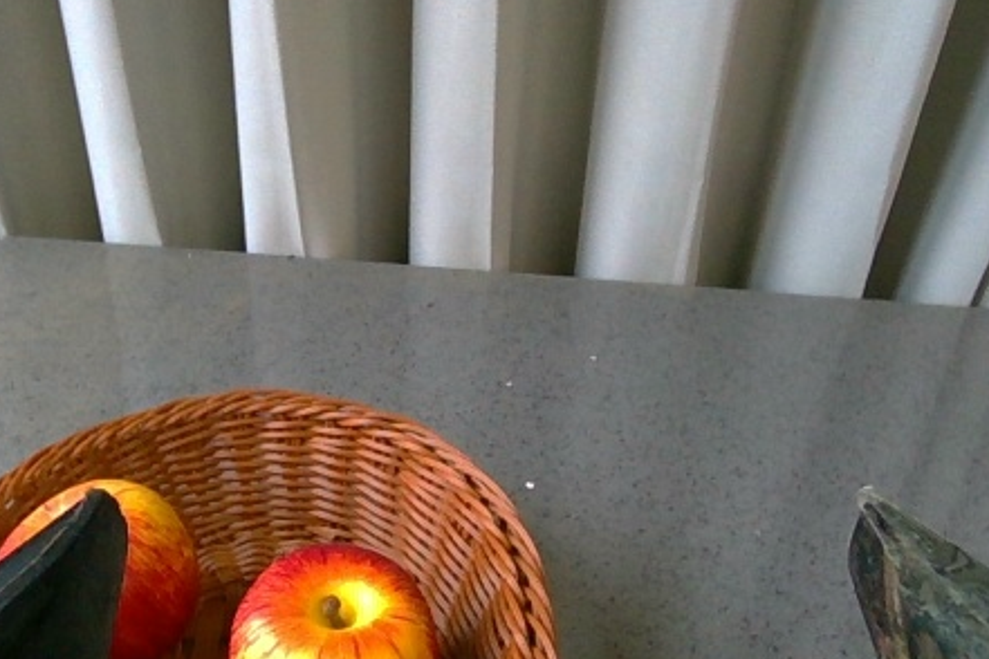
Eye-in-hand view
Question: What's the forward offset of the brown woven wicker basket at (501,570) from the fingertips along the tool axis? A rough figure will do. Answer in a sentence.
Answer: Along the tool axis, the brown woven wicker basket at (501,570) sits beyond the tool tip by 16 cm.

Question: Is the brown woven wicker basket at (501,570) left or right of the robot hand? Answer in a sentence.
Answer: The brown woven wicker basket at (501,570) is positioned to the gripper's right.

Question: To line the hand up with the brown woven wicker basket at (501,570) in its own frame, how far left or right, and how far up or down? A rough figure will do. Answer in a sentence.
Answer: Aligning the claw with the brown woven wicker basket at (501,570) in the end effector's frame takes 3 cm right and 17 cm down.

